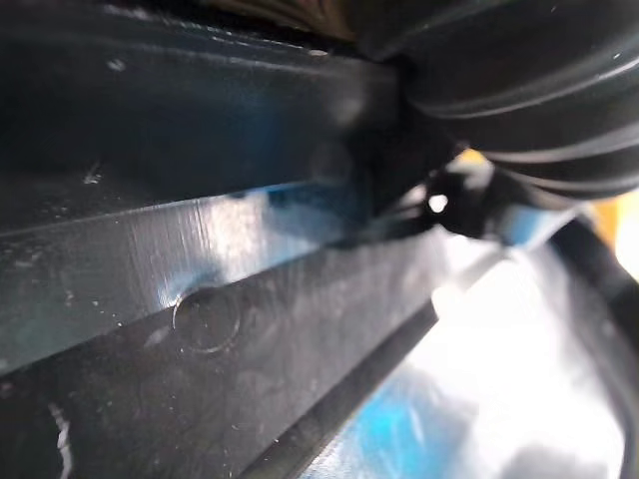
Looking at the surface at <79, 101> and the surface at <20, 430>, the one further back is the surface at <20, 430>.
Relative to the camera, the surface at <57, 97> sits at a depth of 7 centimeters.
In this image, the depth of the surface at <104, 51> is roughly 8 centimeters.
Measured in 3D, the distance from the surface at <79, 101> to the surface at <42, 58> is 1 centimeter.
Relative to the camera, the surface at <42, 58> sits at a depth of 7 centimeters.
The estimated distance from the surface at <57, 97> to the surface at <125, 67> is 2 centimeters.
